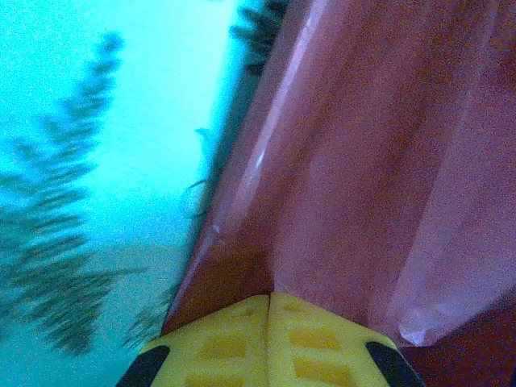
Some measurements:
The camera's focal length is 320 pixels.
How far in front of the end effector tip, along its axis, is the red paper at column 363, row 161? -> 10 mm more.
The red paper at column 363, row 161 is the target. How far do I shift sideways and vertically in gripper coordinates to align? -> You'd move 25 mm right and 43 mm up.
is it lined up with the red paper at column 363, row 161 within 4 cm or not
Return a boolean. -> false
